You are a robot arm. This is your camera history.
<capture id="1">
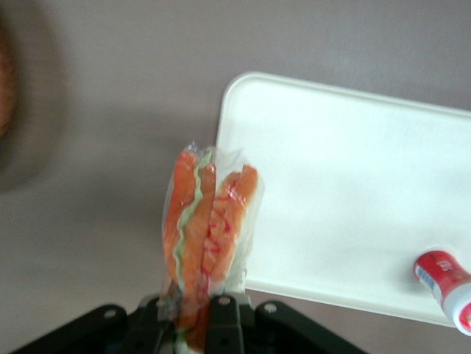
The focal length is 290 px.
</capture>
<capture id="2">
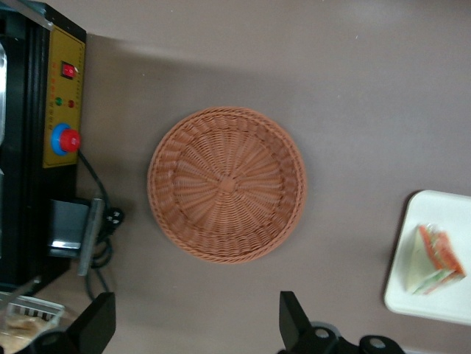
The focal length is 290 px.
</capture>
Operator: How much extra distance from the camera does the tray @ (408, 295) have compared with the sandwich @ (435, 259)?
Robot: Around 8.6 cm deeper.
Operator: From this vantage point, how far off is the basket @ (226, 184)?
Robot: Looks like 56.3 cm.
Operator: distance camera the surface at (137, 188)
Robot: Its depth is about 58.4 cm.
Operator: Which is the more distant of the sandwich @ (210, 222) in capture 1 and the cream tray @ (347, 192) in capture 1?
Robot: The cream tray is further.
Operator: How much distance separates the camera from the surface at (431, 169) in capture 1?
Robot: 32.9 cm or so.
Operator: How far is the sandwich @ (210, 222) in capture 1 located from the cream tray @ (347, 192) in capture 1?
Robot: Straight line: 24.3 cm.
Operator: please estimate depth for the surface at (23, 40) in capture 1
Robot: It's 31.5 cm away.
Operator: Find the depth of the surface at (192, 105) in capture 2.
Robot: It's 55.8 cm away.
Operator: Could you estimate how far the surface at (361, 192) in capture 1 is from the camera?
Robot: It's about 34.2 cm away.
